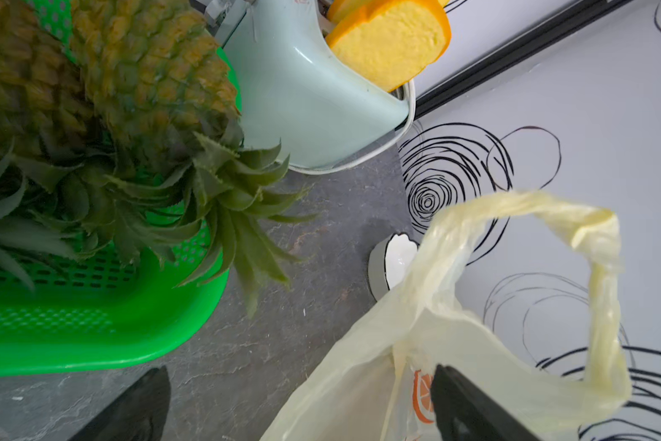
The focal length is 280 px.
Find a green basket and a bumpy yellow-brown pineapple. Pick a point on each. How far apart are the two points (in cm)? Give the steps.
Green basket: at (106, 317), depth ≈ 20.9 cm
Bumpy yellow-brown pineapple: at (142, 45), depth ≈ 16.9 cm
Gap in the image plane ≈ 17.2 cm
Depth gap = 20.9 - 16.9 = 4.0 cm
Total distance = sqrt(gap in the image plane^2 + depth gap^2) = sqrt(17.2^2 + 4.0^2) = 17.7 cm
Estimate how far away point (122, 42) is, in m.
0.170
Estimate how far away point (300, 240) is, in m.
0.407
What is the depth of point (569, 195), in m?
0.485
